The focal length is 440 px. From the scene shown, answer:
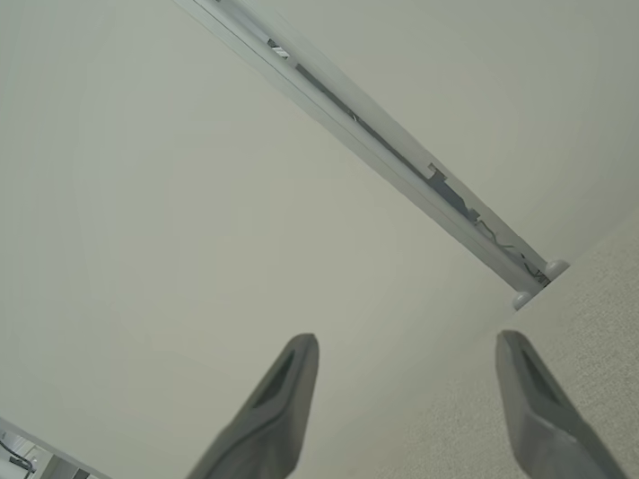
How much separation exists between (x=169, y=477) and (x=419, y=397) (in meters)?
0.815

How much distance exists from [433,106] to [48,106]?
0.596 metres

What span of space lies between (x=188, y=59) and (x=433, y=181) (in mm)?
396

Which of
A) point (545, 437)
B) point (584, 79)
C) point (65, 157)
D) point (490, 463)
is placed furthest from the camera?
point (65, 157)

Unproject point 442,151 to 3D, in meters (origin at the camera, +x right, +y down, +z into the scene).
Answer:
(0.185, -0.135, 0.679)

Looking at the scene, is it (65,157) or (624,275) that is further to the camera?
(65,157)

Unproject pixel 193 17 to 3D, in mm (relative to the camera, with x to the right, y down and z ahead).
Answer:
(-166, -299, 692)

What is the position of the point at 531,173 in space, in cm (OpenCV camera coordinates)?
(32.2, -10.4, 65.4)

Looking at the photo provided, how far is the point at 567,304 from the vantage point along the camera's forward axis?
1.185 feet

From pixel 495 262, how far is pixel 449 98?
269mm

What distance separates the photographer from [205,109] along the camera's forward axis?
0.743 meters

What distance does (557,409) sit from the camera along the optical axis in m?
0.073

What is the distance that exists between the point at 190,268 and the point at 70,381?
421 millimetres

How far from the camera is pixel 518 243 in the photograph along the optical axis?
2.286 feet

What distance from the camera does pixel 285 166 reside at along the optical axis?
74.3cm

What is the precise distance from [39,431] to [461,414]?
1.083m

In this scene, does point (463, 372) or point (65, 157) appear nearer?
point (463, 372)

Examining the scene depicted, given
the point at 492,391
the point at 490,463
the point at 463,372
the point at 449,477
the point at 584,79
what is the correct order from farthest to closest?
the point at 584,79
the point at 463,372
the point at 492,391
the point at 449,477
the point at 490,463

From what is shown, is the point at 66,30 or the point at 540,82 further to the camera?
the point at 66,30

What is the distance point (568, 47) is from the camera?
1.921 feet

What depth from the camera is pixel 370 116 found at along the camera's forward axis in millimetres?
691

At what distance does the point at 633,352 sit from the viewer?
250mm

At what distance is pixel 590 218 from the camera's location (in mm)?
652
